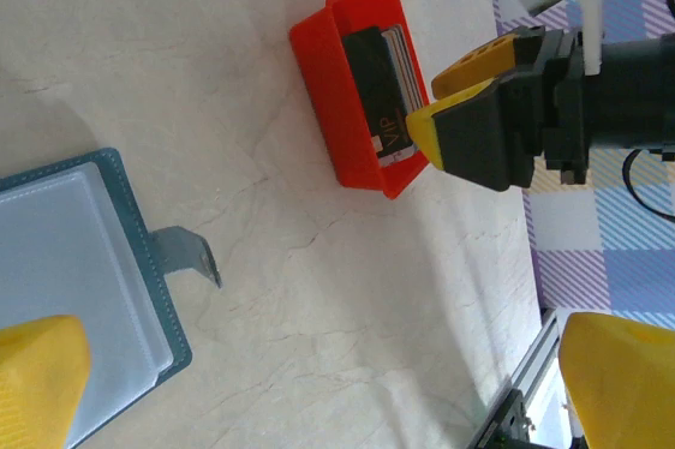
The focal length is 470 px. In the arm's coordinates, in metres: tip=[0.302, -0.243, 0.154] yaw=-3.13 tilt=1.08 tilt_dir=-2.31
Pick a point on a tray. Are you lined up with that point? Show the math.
Tray: pixel (338, 102)
Where the gripper would land if lowered vertically: (45, 314)
Error right in the picture ≈ 0.148 m
Error up in the picture ≈ 0.120 m
Picture right, in the arm's axes = (cos(yaw), sin(yaw)) = (cos(-3.13), sin(-3.13)) = (-1.000, -0.012)
Picture up, in the arm's axes = (-sin(yaw), cos(yaw)) = (0.012, -1.000)
Move = error right × picture right + error up × picture up = 0.148 × (-1.000, -0.012) + 0.120 × (0.012, -1.000) = (-0.147, -0.122) m
Goal = tip + move = (0.302, -0.243) + (-0.147, -0.122) = (0.155, -0.365) m
Distance to move = √((-0.147)² + (-0.122)²) = 0.191 m
Lined up (within 0.02 m)? 0.191 ≥ 0.02, so no
